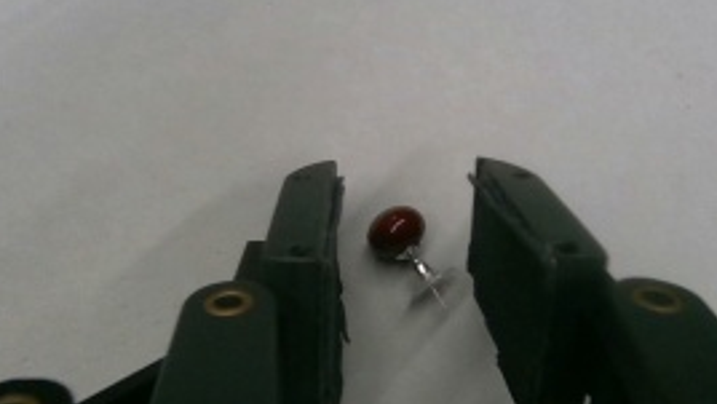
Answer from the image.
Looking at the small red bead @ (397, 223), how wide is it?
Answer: 1.1 cm
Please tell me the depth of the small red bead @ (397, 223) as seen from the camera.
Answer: 10.8 cm
